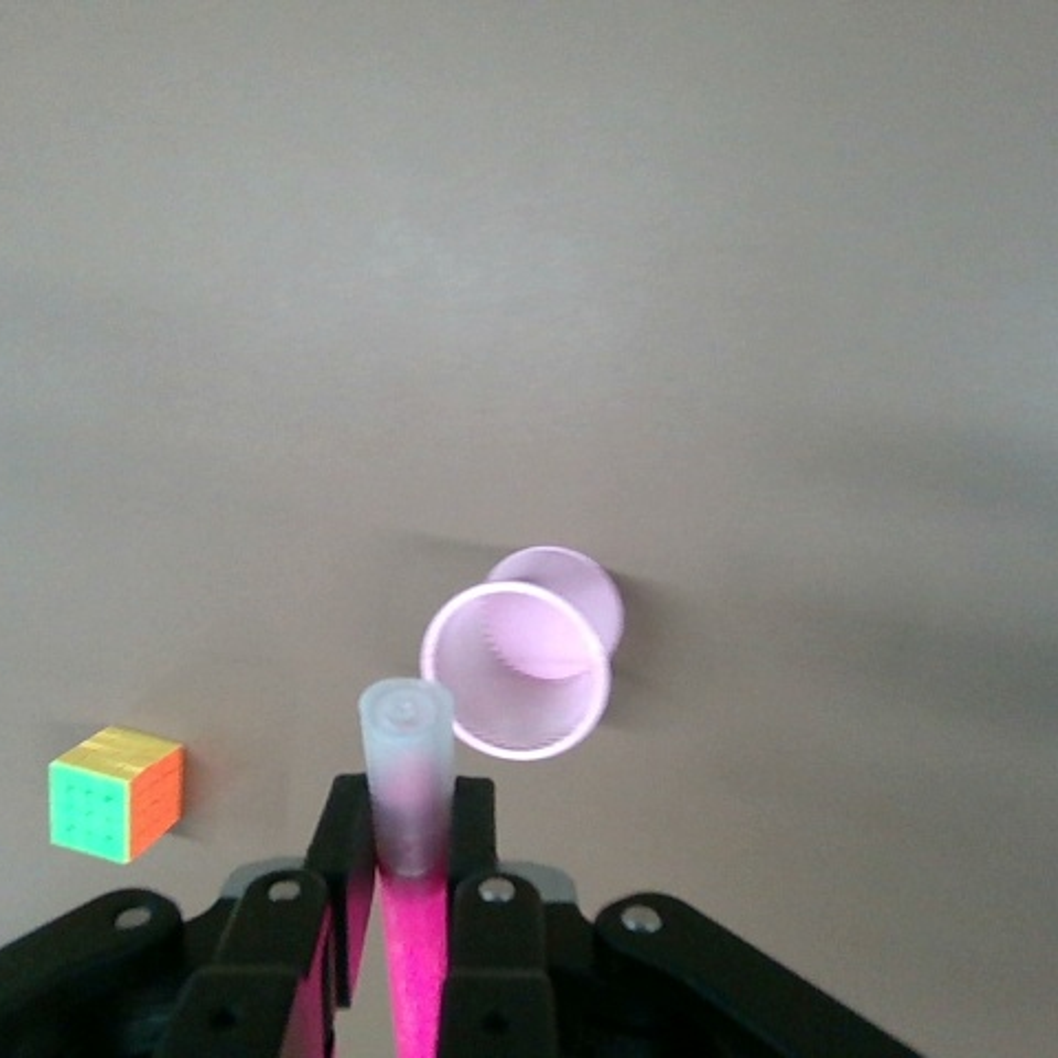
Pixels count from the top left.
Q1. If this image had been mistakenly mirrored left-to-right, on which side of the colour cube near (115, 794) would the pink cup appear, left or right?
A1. Left.

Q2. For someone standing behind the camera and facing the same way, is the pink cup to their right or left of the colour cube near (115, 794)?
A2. Right.

